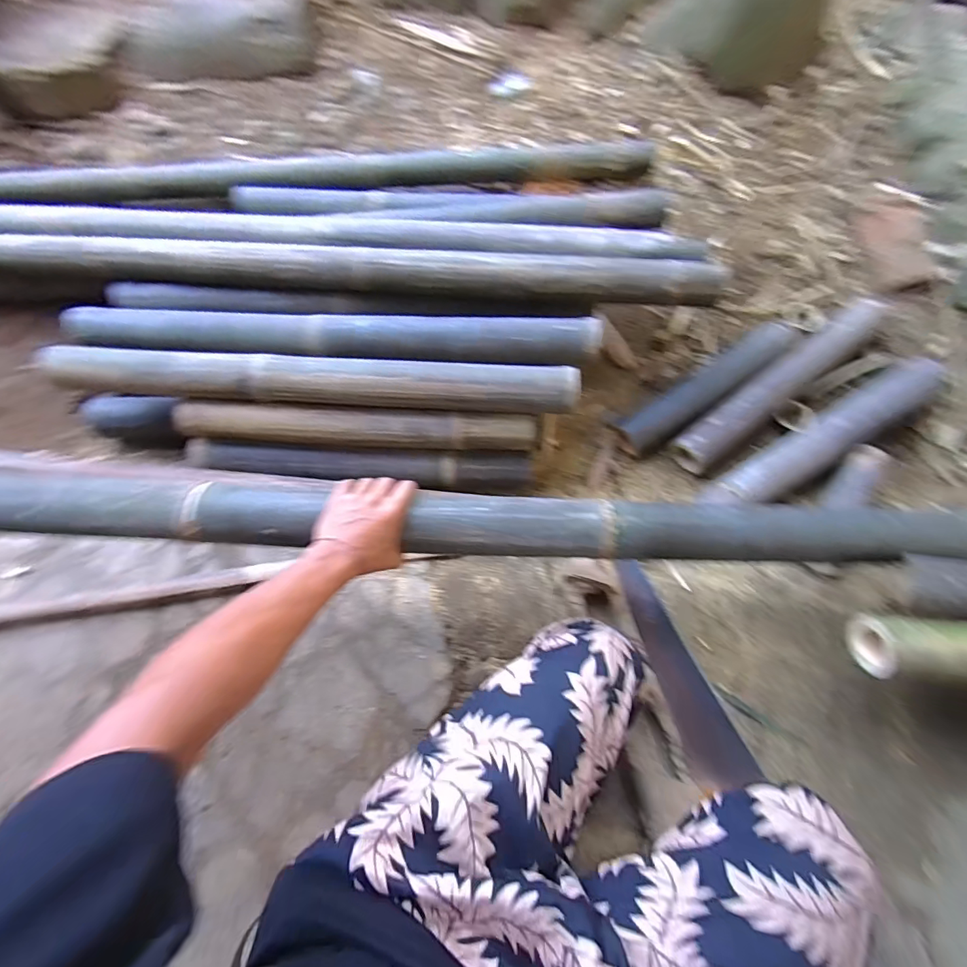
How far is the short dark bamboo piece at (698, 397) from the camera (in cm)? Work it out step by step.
Edge pixels: (624, 446), (796, 327)
Physical size ≈ 40.2 cm
Size in the image = √((796 - 624)² + (446 - 327)²) = 209 px
Focal length ≈ 470 px
Depth = focal length · physical size / size in the image = 470 · 40.2 / 209 = 90.4 cm
